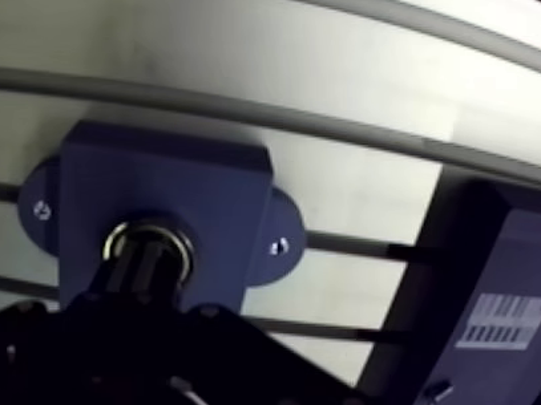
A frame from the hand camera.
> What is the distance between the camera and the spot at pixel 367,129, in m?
0.205
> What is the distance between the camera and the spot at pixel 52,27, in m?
0.168
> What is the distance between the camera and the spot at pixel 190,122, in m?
0.192
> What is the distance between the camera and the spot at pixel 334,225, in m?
0.216
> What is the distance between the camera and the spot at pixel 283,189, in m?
0.207
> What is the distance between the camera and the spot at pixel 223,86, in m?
0.185
